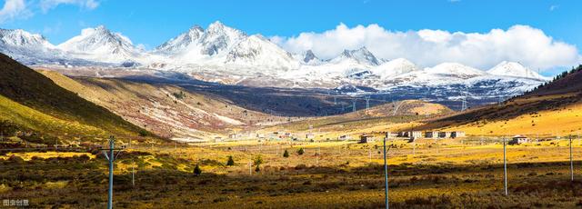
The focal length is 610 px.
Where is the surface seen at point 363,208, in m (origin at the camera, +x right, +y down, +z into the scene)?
(5.77, 8.31, 48.50)

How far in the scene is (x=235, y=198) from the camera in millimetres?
61094

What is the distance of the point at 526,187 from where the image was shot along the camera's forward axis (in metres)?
59.0

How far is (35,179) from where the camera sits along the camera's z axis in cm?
7725

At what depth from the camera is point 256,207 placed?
5209cm

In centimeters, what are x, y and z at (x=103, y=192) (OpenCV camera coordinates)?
(-2118, 990, 6856)

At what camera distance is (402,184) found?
72688 mm

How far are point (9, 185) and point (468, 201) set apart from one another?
173 ft

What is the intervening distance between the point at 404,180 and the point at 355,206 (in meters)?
29.5

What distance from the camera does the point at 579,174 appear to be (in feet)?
244

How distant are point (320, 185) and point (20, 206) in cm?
3518

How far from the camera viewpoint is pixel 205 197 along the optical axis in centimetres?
6234

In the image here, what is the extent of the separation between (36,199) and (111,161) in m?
30.9

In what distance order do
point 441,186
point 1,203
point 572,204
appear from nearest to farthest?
1. point 572,204
2. point 1,203
3. point 441,186

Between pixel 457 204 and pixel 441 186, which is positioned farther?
pixel 441 186

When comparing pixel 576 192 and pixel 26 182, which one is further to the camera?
pixel 26 182

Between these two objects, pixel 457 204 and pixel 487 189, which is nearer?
pixel 457 204

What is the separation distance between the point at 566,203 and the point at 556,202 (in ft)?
3.65

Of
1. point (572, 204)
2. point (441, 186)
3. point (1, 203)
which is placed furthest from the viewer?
point (441, 186)

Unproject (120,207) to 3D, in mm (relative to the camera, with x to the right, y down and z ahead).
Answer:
(-14900, 9019, 53125)

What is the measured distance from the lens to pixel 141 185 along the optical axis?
77.2m

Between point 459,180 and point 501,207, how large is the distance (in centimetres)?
3013

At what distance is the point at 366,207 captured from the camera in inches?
1932
